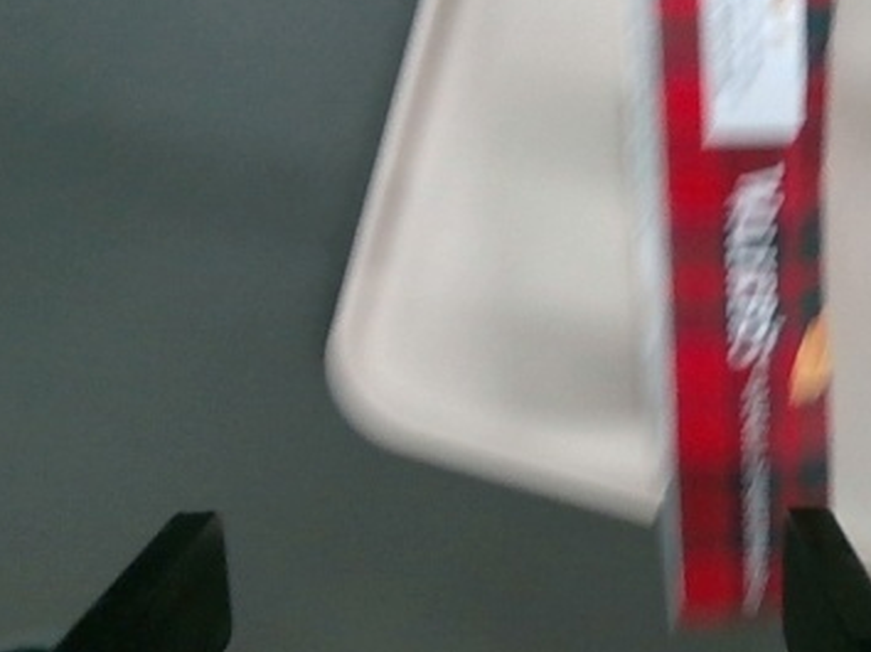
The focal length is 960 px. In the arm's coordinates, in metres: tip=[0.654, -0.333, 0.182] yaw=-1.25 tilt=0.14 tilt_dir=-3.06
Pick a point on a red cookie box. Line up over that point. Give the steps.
Red cookie box: at (744, 151)
Where the gripper would land: (544, 218)
Gap right in the picture ~ 0.052 m
Gap up in the picture ~ 0.045 m
Picture right, in the arm's axes = (cos(yaw), sin(yaw)) = (cos(-1.25), sin(-1.25)) = (0.315, -0.949)
Picture up, in the arm's axes = (-sin(yaw), cos(yaw)) = (0.949, 0.315)
Move = gap right * picture right + gap up * picture up = 0.052 * (0.315, -0.949) + 0.045 * (0.949, 0.315) = (0.059, -0.035) m
Target = tip + move = (0.654, -0.333) + (0.059, -0.035) = (0.713, -0.368) m
Distance to move = sqrt(0.059**2 + (-0.035)**2) = 0.069 m
Lined up to begin with (within 0.02 m)? 0.069 >= 0.02, so no
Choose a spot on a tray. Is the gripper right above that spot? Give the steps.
Tray: at (513, 173)
Where the gripper would land: (544, 218)
Gap right in the picture ~ -0.010 m
Gap up in the picture ~ 0.016 m
Picture right, in the arm's axes = (cos(yaw), sin(yaw)) = (cos(-1.25), sin(-1.25)) = (0.315, -0.949)
Picture up, in the arm's axes = (-sin(yaw), cos(yaw)) = (0.949, 0.315)
Move = gap right * picture right + gap up * picture up = -0.010 * (0.315, -0.949) + 0.016 * (0.949, 0.315) = (0.012, 0.015) m
Target = tip + move = (0.654, -0.333) + (0.012, 0.015) = (0.666, -0.318) m
Distance to move = sqrt(0.012**2 + 0.015**2) = 0.019 m
Lined up (within 0.02 m)? 0.019 < 0.02, so yes
